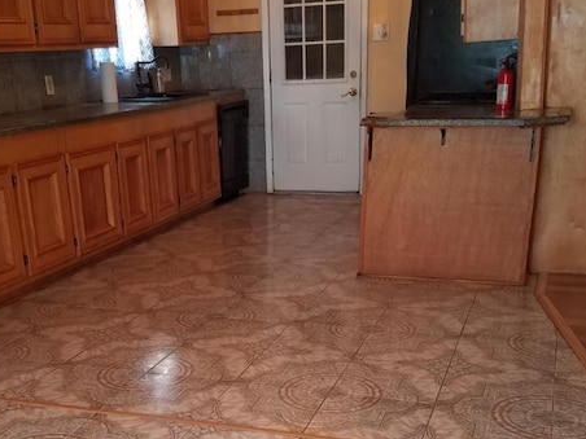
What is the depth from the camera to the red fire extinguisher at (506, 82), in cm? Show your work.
Opposite edges: (507, 55), (504, 118)
Real size across the view ≈ 34.3 cm
Apparent size = √((507 - 504)² + (118 - 55)²) = 63 px
Focal length ≈ 790 px
Distance from the camera = focal length × real size / apparent size = 790 × 34.3 / 63 = 430.1 cm
